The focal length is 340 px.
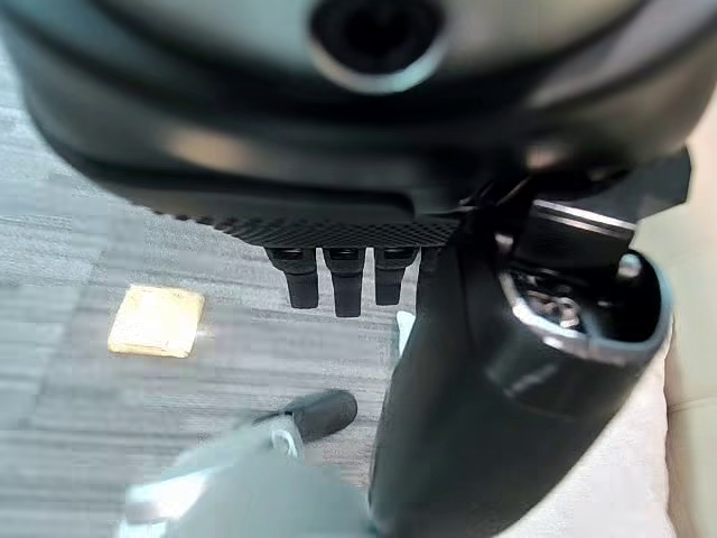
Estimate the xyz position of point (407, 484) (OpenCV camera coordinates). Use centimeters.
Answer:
(0.9, 5.4, 9.1)

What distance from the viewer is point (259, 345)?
61.2 cm

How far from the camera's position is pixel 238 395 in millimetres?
575

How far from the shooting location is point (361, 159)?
0.062 metres

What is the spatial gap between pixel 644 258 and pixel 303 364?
1.954ft

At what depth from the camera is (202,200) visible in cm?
6.7

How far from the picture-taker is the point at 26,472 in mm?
493

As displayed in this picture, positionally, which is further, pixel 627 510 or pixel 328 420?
pixel 328 420

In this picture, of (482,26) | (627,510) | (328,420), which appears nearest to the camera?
(482,26)

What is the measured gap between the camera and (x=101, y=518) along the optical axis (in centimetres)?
49.1

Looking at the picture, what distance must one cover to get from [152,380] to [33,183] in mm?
446

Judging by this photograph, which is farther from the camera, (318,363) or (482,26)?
(318,363)

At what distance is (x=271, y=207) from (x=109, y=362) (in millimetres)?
661

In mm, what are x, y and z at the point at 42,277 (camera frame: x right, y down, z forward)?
(-581, -8, 589)

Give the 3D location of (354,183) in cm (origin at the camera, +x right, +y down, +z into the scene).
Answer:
(-0.4, -1.9, 6.5)

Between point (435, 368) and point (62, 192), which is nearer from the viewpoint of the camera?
point (435, 368)

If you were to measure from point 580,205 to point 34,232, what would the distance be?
852 mm

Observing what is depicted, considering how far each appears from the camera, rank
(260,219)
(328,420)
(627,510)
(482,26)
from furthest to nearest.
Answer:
(328,420), (627,510), (260,219), (482,26)

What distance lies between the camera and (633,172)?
0.217 ft

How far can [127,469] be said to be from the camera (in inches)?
20.34

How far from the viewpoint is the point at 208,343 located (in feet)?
1.960
